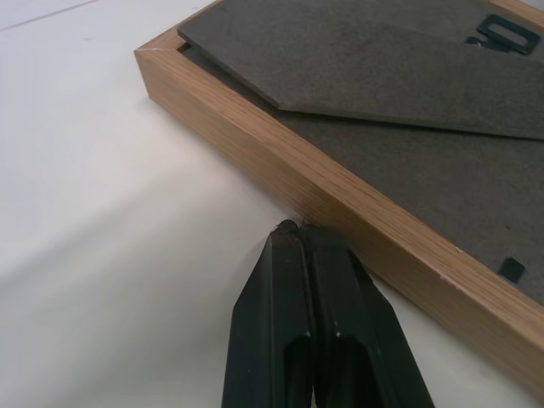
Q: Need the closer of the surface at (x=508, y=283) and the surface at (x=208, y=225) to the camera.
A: surface at (x=508, y=283)
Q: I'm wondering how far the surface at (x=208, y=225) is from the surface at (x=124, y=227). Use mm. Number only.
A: 25
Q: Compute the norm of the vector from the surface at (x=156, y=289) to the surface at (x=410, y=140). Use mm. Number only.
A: 83
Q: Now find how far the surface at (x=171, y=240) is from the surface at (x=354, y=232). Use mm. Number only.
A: 52
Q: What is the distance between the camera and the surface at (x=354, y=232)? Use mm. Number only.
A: 86
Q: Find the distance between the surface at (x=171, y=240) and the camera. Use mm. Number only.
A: 99
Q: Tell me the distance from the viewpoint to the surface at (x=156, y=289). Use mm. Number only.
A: 92
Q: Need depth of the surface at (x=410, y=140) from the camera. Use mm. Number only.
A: 96
